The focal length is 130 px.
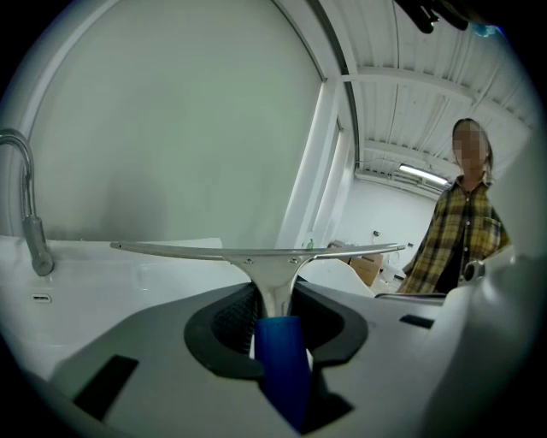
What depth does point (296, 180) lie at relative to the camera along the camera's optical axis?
118.9 cm

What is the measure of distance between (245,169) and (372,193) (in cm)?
432.7

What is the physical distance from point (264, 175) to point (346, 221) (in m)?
3.902

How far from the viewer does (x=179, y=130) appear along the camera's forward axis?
0.377 metres

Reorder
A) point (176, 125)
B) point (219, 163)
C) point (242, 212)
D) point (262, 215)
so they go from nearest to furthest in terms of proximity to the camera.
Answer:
point (176, 125) → point (219, 163) → point (242, 212) → point (262, 215)

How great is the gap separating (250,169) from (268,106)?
428mm

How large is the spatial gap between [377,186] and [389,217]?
106.2cm

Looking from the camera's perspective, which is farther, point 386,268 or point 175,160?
point 386,268

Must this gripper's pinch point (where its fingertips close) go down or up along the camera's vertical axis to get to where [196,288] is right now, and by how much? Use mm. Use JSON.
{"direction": "down", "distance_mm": 128}

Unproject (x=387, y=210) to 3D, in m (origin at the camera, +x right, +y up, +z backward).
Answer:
(3.538, 0.274, -3.234)

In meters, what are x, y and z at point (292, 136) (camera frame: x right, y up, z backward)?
(0.157, 0.669, -0.938)

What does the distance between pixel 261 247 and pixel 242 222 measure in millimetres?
377

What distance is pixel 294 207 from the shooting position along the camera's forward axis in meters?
1.211

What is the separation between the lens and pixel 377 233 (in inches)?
133.39

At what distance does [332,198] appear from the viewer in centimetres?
201.1

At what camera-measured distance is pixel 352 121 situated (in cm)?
173.0

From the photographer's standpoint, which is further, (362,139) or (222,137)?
(362,139)

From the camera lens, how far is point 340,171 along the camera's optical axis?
1939 mm

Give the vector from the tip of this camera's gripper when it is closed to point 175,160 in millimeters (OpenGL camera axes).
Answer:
(-394, 285, -304)

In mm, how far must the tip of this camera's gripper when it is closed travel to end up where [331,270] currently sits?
1882

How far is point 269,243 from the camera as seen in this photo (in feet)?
3.929

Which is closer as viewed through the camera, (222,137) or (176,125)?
(176,125)

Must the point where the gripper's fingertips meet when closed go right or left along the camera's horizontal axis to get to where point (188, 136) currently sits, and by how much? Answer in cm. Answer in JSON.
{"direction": "left", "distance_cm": 35.1}

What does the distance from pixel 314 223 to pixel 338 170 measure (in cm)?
98.7

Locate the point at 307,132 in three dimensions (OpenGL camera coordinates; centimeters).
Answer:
(32.6, 83.4, -108.6)

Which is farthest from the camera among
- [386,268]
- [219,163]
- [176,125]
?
[386,268]

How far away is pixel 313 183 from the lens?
44.19 inches
